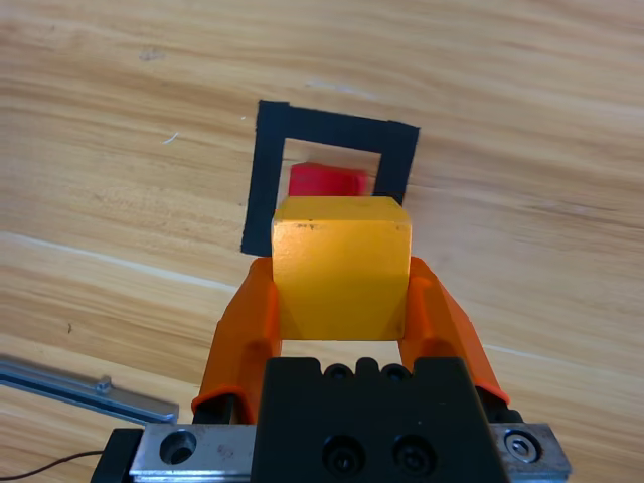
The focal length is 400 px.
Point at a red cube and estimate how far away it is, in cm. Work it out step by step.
Pixel: (327, 181)
Edges: (289, 179), (367, 179)
Size in pixels = 367 - 289 = 78 px
Physical size: about 5.0 cm
Distance from the camera = focal length * physical size / size in pixels = 400 * 5.0 / 78 = 25.6 cm
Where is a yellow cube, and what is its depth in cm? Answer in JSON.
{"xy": [342, 266], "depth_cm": 12.4}
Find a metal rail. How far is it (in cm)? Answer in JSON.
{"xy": [86, 390], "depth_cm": 31.9}
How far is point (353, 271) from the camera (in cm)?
12.4
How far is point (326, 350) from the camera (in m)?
0.285
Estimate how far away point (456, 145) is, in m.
0.238
